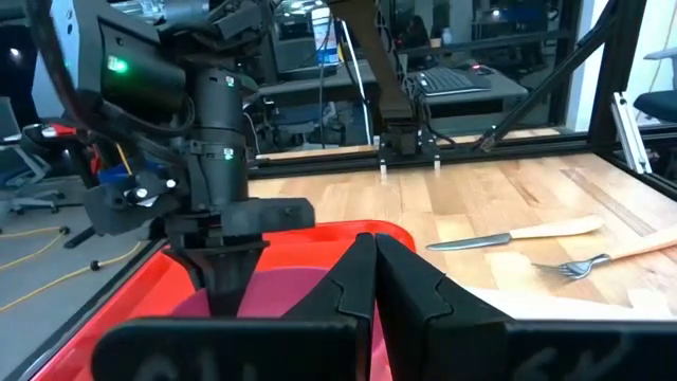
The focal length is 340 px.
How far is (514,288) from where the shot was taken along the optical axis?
0.359 meters

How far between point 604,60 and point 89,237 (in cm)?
281.0

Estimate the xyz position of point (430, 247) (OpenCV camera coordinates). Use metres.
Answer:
(0.115, 0.070, 0.445)

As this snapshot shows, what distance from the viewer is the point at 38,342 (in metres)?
1.466

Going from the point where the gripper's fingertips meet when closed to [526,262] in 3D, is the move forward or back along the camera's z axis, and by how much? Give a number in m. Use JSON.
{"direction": "forward", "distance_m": 0.284}

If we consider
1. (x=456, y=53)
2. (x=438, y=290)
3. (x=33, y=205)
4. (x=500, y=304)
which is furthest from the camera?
(x=456, y=53)

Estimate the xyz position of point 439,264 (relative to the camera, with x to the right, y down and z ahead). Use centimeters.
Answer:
(11.8, 8.5, 41.2)

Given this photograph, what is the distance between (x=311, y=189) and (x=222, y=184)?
1.360 feet

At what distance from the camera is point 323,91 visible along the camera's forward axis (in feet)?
3.240

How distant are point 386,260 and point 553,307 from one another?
0.325 metres

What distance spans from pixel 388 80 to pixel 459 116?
438 mm

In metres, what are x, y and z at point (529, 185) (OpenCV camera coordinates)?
(0.310, -0.013, 0.561)

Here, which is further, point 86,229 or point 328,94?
point 86,229

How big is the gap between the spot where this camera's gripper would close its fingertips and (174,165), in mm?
172

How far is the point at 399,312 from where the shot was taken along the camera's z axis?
7.4 centimetres

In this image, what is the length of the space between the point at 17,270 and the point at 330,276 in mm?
2772

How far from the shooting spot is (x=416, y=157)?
689 millimetres

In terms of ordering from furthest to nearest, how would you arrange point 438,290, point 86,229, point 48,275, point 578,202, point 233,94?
1. point 86,229
2. point 48,275
3. point 578,202
4. point 233,94
5. point 438,290

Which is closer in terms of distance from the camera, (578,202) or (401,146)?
(578,202)

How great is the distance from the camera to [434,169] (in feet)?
2.196

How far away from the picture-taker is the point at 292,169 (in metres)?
0.739

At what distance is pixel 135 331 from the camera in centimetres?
3.4

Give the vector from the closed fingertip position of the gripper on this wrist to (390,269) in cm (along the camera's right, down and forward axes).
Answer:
(0.2, -0.1, -2.8)

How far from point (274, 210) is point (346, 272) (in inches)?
5.67

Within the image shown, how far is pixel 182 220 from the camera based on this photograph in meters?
0.238

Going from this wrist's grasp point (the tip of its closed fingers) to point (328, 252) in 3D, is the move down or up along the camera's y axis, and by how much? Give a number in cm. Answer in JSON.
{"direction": "down", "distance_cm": 6.0}

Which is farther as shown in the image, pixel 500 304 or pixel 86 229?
pixel 86 229
